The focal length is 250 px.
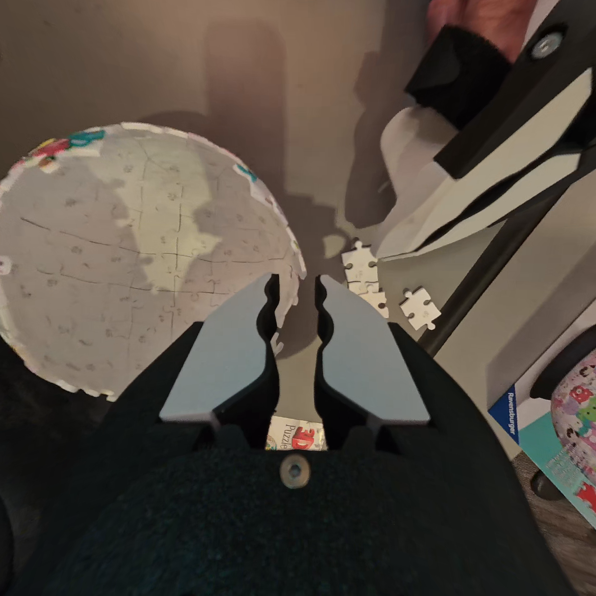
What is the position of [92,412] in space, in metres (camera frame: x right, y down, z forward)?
(-0.198, 0.111, 0.242)

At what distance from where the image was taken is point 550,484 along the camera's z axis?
3.977ft

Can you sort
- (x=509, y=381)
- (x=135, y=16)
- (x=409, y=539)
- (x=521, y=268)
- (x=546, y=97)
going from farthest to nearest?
(x=509, y=381), (x=521, y=268), (x=135, y=16), (x=546, y=97), (x=409, y=539)

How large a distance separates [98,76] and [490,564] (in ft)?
0.875

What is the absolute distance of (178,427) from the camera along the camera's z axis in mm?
60

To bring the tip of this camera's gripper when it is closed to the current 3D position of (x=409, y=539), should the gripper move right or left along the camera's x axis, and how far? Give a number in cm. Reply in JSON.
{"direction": "right", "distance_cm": 1.9}

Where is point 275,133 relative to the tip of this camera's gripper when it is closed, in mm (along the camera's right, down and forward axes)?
(-15, -101, 26)

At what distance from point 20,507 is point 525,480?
6.125 ft

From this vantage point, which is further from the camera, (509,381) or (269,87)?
(509,381)

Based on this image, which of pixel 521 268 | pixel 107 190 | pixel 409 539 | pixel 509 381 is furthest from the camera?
pixel 509 381

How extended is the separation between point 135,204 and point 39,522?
0.220 meters

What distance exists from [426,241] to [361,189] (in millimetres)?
74

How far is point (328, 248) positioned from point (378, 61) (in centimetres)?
11.9

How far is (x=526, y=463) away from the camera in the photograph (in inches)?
47.28

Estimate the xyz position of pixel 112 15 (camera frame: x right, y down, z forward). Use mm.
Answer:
(-110, -167, 148)

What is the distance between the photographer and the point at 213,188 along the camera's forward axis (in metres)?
0.140

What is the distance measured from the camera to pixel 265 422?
0.249 m

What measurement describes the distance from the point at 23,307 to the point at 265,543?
0.361 ft

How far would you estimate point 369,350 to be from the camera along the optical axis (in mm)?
82

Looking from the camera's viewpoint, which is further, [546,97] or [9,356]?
[9,356]

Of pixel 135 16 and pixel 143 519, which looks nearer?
pixel 143 519

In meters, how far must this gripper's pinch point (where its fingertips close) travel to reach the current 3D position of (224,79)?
0.137

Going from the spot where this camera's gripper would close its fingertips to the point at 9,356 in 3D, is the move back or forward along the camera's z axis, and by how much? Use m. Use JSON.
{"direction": "forward", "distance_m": 0.074}

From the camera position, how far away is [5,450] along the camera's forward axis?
0.573 feet

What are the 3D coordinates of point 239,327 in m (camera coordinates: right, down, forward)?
(-0.021, 0.010, 0.090)

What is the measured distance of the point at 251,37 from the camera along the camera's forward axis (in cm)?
15.2

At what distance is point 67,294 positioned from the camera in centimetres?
11.0
